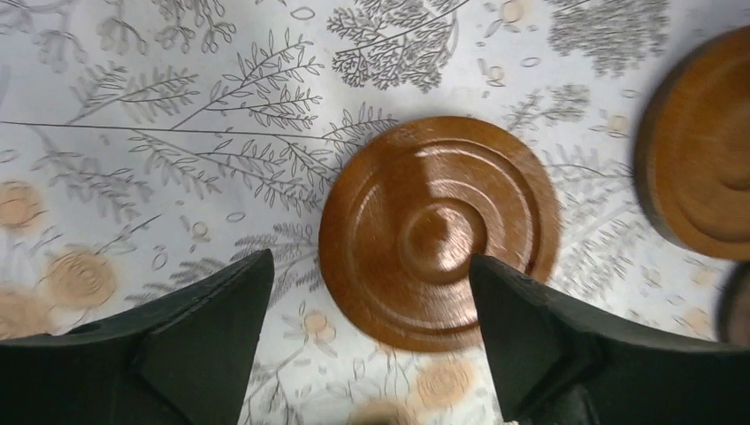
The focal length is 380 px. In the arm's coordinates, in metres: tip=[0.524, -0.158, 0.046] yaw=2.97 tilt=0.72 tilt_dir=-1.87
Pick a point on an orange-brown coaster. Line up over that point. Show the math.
Orange-brown coaster: pixel (441, 197)
Going straight down, the gripper lands at: (367, 252)
Error right in the image: about 0.033 m
Error up in the image: about 0.024 m
Image right, in the arm's axes = (cos(yaw), sin(yaw)) = (cos(2.97), sin(2.97)) = (-0.985, 0.171)
Image up, in the arm's axes = (-sin(yaw), cos(yaw)) = (-0.171, -0.985)
Move = error right * image right + error up * image up = 0.033 * (-0.985, 0.171) + 0.024 * (-0.171, -0.985) = (-0.037, -0.018) m
New position = tip + move = (0.524, -0.158) + (-0.037, -0.018) = (0.487, -0.176) m
Length of the move = sqrt((-0.037)^2 + (-0.018)^2) = 0.041 m
Lined up before the move (within 0.02 m)? 0.041 >= 0.02, so no
